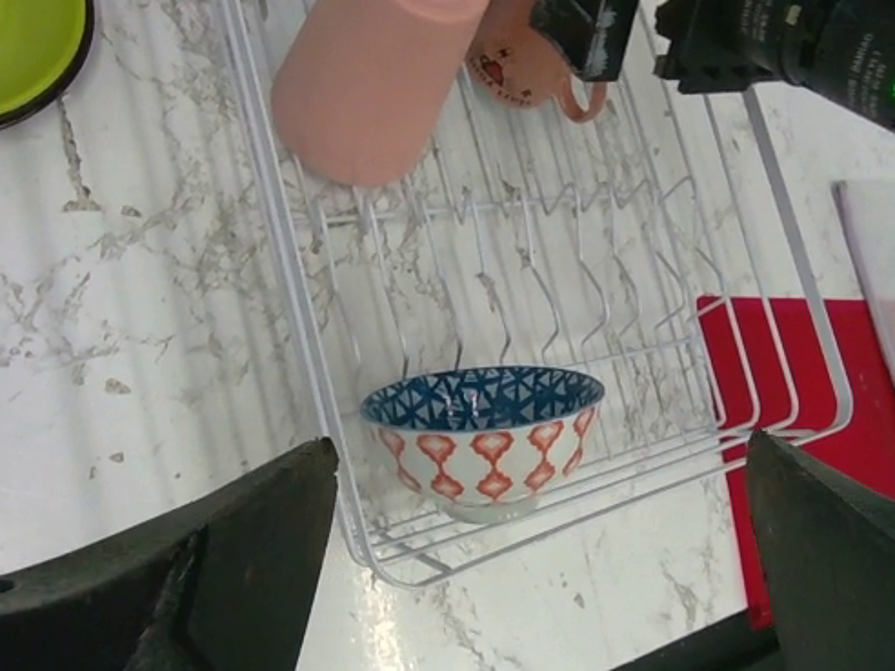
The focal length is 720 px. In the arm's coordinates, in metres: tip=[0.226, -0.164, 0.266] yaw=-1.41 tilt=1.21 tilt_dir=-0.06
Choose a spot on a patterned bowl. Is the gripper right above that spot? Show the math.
Patterned bowl: at (486, 437)
Going straight down, the gripper lands at: (293, 521)
Error right in the image: about 0.049 m
Error up in the image: about 0.028 m
Image right, in the arm's axes = (cos(yaw), sin(yaw)) = (cos(-1.41), sin(-1.41)) = (0.160, -0.987)
Image up, in the arm's axes = (-sin(yaw), cos(yaw)) = (0.987, 0.160)
Move = error right * image right + error up * image up = 0.049 * (0.160, -0.987) + 0.028 * (0.987, 0.160) = (0.035, -0.044) m
Target = tip + move = (0.226, -0.164) + (0.035, -0.044) = (0.261, -0.208) m
Length of the move = sqrt(0.035^2 + (-0.044)^2) = 0.056 m
Lined up (within 0.02 m)? 0.056 >= 0.02, so no
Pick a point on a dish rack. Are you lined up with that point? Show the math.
Dish rack: at (550, 240)
Going straight down, the gripper lands at: (293, 521)
Error right in the image: about 0.150 m
Error up in the image: about 0.189 m
Image right, in the arm's axes = (cos(yaw), sin(yaw)) = (cos(-1.41), sin(-1.41)) = (0.160, -0.987)
Image up, in the arm's axes = (-sin(yaw), cos(yaw)) = (0.987, 0.160)
Move = error right * image right + error up * image up = 0.150 * (0.160, -0.987) + 0.189 * (0.987, 0.160) = (0.211, -0.118) m
Target = tip + move = (0.226, -0.164) + (0.211, -0.118) = (0.437, -0.282) m
Length of the move = sqrt(0.211^2 + (-0.118)^2) = 0.242 m
Lined up (within 0.02 m)? 0.242 >= 0.02, so no
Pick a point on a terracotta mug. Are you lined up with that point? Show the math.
Terracotta mug: at (364, 80)
Going straight down, the gripper lands at: (293, 521)
Error right in the image: about -0.006 m (measured parallel to the ground, though from here the point appears right of the landing spot)
Error up in the image: about 0.191 m
Image right, in the arm's axes = (cos(yaw), sin(yaw)) = (cos(-1.41), sin(-1.41)) = (0.160, -0.987)
Image up, in the arm's axes = (-sin(yaw), cos(yaw)) = (0.987, 0.160)
Move = error right * image right + error up * image up = -0.006 * (0.160, -0.987) + 0.191 * (0.987, 0.160) = (0.188, 0.036) m
Target = tip + move = (0.226, -0.164) + (0.188, 0.036) = (0.414, -0.128) m
Length of the move = sqrt(0.188^2 + 0.036^2) = 0.191 m
Lined up (within 0.02 m)? 0.191 >= 0.02, so no
